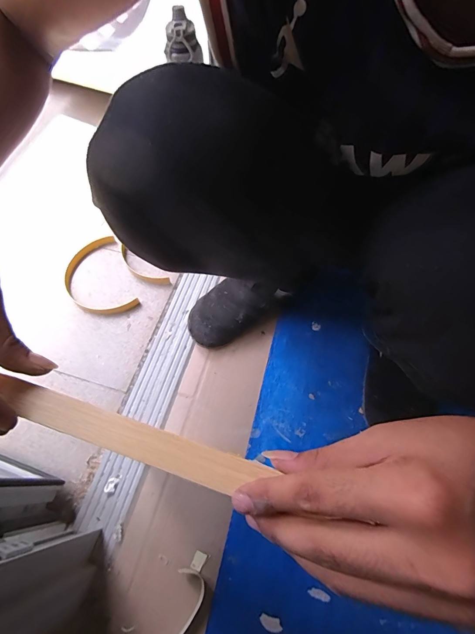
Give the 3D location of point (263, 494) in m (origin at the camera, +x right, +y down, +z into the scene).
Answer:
(0.014, 0.094, 0.173)

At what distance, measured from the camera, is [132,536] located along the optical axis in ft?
1.589

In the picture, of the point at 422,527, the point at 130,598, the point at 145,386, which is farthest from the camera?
the point at 145,386

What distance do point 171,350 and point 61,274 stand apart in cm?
31.6

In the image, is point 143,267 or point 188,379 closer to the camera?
point 188,379

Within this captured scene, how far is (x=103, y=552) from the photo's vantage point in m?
0.477

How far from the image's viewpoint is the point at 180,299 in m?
0.681

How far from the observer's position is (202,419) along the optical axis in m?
0.560

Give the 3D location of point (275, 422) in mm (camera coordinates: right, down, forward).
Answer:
(65, 178, 550)

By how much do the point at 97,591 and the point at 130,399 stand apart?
0.886 feet

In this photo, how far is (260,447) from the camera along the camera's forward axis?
21.03 inches

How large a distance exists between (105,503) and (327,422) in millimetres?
381

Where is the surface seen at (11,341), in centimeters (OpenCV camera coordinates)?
(-14.8, 1.6, 21.4)

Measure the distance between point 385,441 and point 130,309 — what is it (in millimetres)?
601

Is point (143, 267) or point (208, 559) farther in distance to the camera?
point (143, 267)

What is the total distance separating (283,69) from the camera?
0.224m

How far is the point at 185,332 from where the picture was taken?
63.3 cm

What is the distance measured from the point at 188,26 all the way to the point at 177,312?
1.920 ft

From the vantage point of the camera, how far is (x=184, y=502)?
1.645 ft

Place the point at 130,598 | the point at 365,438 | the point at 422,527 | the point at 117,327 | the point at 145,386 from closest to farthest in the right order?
the point at 422,527, the point at 365,438, the point at 130,598, the point at 145,386, the point at 117,327

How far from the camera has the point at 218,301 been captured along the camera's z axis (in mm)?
606

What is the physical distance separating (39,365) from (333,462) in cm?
19.8

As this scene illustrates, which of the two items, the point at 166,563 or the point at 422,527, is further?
the point at 166,563
